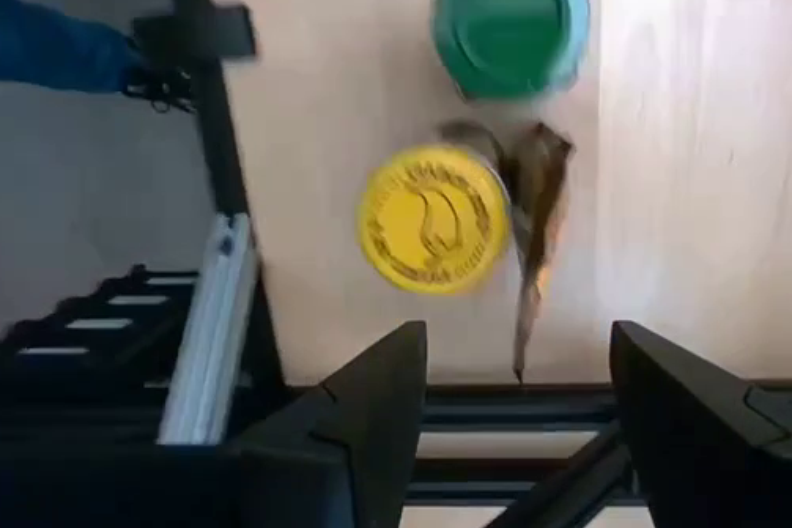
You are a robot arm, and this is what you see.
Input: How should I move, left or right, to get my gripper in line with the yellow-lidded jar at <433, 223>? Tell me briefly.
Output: Relative to the gripper, the yellow-lidded jar at <433, 223> is on the left.
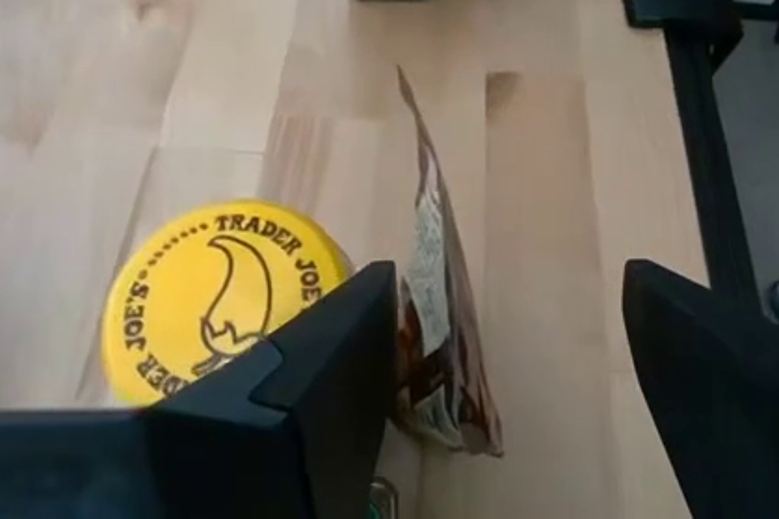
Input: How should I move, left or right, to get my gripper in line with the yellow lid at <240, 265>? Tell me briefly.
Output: Relative to the gripper, the yellow lid at <240, 265> is on the left.
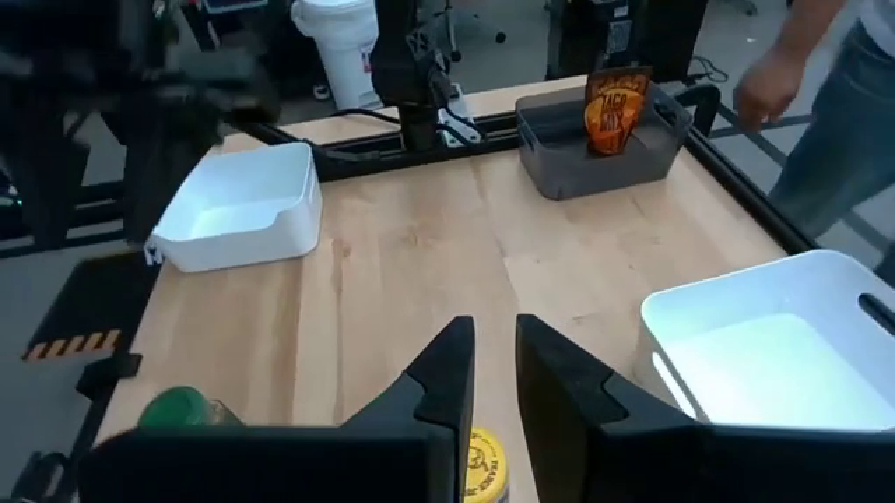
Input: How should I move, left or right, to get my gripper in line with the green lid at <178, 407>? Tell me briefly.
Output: Relative to the gripper, the green lid at <178, 407> is on the left.
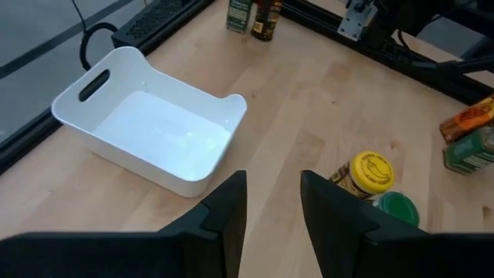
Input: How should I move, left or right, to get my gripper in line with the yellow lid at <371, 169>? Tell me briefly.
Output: Relative to the gripper, the yellow lid at <371, 169> is on the right.
